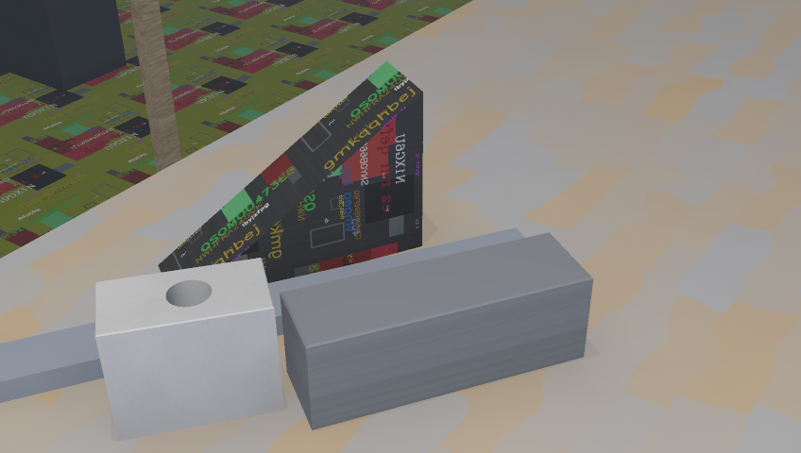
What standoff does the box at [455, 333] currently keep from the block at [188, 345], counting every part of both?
approx. 0.5cm
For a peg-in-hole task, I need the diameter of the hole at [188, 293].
approx. 1.7cm
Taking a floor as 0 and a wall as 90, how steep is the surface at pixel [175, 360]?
approx. 90°
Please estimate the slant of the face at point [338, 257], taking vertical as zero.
approx. 0°
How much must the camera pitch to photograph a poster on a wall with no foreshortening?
approx. 32°
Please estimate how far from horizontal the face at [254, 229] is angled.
approx. 34°
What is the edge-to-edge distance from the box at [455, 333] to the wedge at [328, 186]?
approx. 6.1cm
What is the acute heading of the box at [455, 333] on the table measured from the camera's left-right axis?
approx. 21°
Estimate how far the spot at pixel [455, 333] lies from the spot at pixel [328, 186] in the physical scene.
approx. 10.4cm
